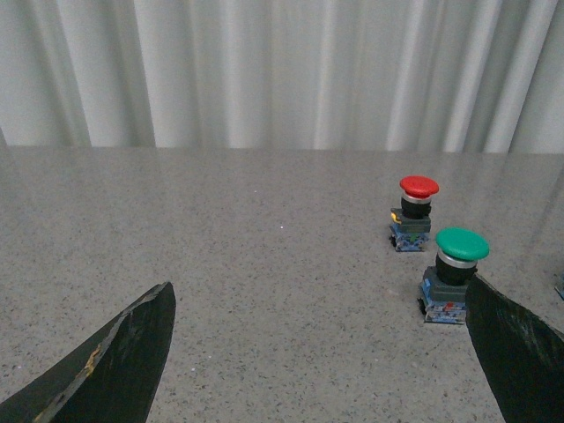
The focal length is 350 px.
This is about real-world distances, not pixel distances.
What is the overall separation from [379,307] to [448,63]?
20.07 inches

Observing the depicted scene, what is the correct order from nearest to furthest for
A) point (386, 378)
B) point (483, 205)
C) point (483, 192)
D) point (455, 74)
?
1. point (386, 378)
2. point (483, 205)
3. point (483, 192)
4. point (455, 74)

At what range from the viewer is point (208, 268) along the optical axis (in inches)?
14.12

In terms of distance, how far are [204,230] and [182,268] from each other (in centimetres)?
7.3

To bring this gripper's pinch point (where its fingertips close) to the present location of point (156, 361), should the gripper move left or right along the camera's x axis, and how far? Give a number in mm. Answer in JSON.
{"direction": "left", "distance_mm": 41}

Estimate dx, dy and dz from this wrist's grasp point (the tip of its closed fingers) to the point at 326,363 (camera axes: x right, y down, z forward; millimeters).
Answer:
(23, 91, 159)

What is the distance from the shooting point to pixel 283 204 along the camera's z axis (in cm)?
48.1

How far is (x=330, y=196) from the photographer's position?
1.641 feet

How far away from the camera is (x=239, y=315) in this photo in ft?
0.990

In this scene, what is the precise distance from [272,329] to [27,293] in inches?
9.16

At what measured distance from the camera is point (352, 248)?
39.1 cm

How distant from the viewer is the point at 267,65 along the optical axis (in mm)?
627

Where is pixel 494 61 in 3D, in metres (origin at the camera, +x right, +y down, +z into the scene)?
(0.373, -0.272, 0.609)

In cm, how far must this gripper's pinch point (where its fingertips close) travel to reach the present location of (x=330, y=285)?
24.3

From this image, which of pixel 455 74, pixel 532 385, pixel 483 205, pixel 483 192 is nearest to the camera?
pixel 532 385

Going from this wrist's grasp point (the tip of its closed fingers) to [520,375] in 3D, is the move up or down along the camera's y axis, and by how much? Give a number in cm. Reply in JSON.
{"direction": "down", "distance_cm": 1.7}

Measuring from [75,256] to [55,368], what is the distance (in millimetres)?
359

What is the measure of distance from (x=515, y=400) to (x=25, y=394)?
0.101m

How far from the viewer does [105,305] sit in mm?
312

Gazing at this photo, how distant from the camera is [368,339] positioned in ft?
0.917

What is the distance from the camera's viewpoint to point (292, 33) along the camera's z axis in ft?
1.971

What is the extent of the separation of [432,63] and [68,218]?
0.627m

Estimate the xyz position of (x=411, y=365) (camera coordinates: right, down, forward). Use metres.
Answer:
(0.096, 0.110, 0.260)

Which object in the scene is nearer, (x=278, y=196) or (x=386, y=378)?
(x=386, y=378)

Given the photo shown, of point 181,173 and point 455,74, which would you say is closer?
point 181,173

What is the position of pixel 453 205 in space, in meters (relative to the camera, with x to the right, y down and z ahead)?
(0.236, -0.015, 0.481)

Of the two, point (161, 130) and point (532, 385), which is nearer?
point (532, 385)
